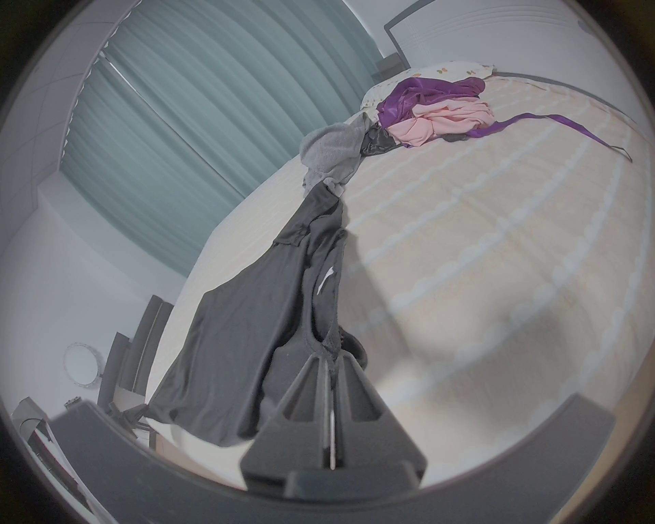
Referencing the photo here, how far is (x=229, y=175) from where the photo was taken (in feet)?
4.53

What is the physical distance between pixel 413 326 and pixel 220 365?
302 millimetres

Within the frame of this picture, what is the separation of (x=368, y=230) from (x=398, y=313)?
0.435ft

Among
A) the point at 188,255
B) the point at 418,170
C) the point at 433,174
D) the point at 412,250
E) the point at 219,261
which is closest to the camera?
the point at 412,250

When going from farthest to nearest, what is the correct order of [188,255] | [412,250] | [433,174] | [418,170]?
1. [188,255]
2. [418,170]
3. [433,174]
4. [412,250]

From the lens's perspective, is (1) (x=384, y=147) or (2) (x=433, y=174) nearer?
(2) (x=433, y=174)

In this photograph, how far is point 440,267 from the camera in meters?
0.16

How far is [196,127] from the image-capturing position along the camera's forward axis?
1019 millimetres

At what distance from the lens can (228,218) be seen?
1221mm

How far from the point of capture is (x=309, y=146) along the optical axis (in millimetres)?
390

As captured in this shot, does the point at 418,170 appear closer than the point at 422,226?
No

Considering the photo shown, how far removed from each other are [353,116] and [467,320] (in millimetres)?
1227

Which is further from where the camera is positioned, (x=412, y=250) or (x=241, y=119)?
(x=241, y=119)

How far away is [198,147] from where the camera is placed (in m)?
1.14

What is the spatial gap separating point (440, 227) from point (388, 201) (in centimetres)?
10.6

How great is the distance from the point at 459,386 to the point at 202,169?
6.364 ft

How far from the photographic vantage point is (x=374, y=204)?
0.28 m

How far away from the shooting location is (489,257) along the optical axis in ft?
0.44

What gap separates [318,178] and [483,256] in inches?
12.73

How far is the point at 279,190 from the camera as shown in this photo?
0.71 m

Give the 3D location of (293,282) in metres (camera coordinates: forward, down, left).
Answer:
(0.247, 0.029, 0.047)

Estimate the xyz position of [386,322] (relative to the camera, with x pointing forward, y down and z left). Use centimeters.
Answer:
(16.5, 5.9, -5.9)

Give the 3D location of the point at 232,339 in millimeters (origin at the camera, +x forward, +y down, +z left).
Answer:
(271, 134, 164)
